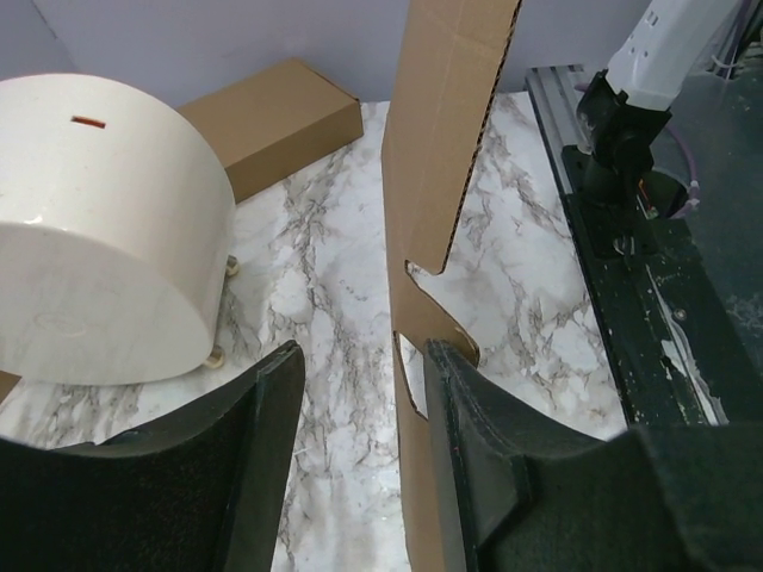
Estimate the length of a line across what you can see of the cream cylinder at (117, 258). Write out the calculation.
Real size ≈ 27.8 cm
Endpoints: (117, 82), (117, 383)
Apparent size = 383 - 82 = 301 px
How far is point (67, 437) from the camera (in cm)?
45.8
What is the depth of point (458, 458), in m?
0.09
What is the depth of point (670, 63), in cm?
42.6
